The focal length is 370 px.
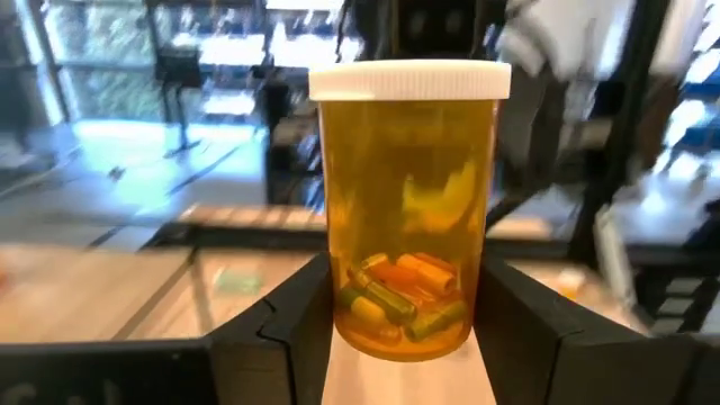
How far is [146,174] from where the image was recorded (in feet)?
11.138

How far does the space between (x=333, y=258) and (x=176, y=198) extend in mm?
3178

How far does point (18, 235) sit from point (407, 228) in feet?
9.926

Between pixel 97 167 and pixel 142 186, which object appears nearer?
pixel 142 186

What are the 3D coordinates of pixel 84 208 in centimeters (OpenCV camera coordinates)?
(-204.7, 2.0, 264.4)

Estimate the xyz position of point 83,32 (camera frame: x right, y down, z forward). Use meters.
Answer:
(-2.711, -1.684, 3.487)

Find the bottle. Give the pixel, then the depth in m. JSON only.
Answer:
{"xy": [410, 208], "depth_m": 0.080}

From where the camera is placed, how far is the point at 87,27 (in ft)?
11.384

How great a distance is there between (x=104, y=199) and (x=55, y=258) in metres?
3.046

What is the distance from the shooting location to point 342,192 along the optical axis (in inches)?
3.34

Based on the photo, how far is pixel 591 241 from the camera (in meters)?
0.613

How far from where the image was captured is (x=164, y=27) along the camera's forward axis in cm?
349.6

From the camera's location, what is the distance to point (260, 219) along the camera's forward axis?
2.495 ft

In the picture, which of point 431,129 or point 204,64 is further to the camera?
point 204,64

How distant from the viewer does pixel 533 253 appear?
0.639 m

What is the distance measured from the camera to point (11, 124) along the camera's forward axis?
3341 mm

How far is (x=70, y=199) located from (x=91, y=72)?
1.607 m

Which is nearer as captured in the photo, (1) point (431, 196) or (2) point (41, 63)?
(1) point (431, 196)
